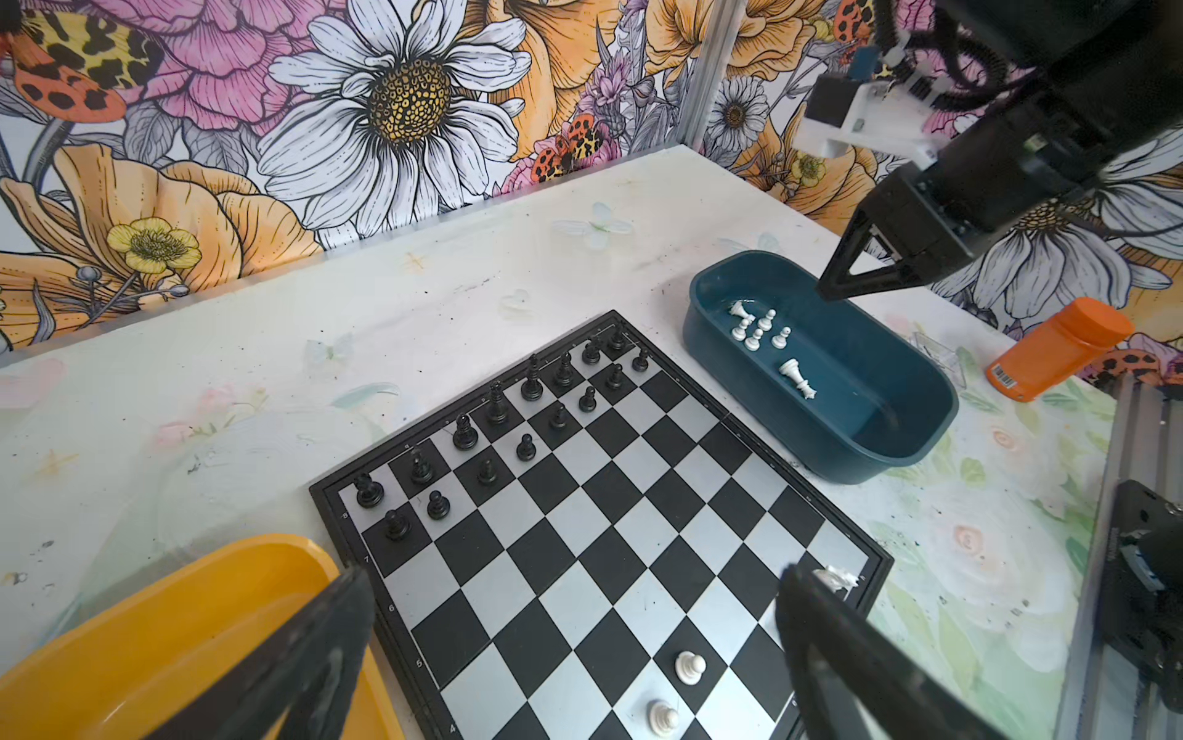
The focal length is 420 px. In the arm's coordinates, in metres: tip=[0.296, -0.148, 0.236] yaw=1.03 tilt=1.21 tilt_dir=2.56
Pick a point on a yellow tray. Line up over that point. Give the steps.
Yellow tray: at (191, 596)
Spot straight below the gripper: (539, 702)
Offset right in the image: about -0.196 m
Offset up in the image: about 0.042 m
Image right, in the arm's axes = (cos(yaw), sin(yaw)) = (cos(1.03), sin(1.03)) = (0.515, 0.857)
Image up, in the arm's axes = (-sin(yaw), cos(yaw)) = (-0.857, 0.515)
Move = offset right * image right + offset up * image up = -0.196 * (0.515, 0.857) + 0.042 * (-0.857, 0.515) = (-0.137, -0.146) m
Target = tip + move = (0.296, -0.148) + (-0.137, -0.146) = (0.159, -0.294) m
Distance to move = sqrt((-0.137)^2 + (-0.146)^2) = 0.200 m
Already lined up (within 0.02 m)? 0.200 >= 0.02, so no
